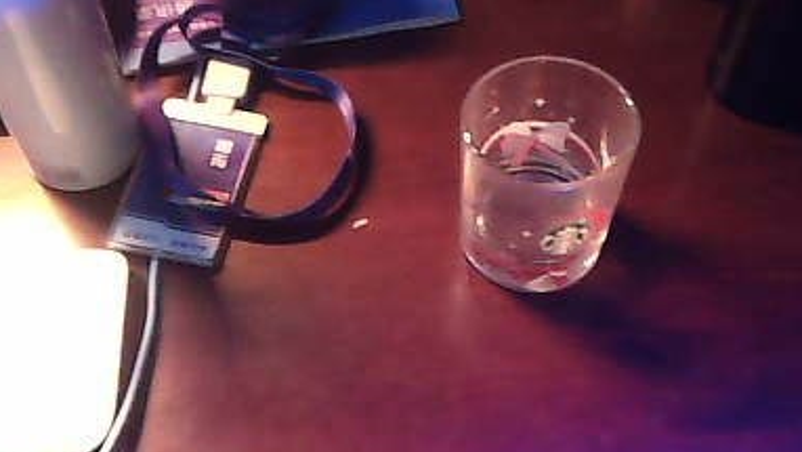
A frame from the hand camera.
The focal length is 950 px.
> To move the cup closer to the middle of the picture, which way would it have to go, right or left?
Left
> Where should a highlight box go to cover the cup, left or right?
Right
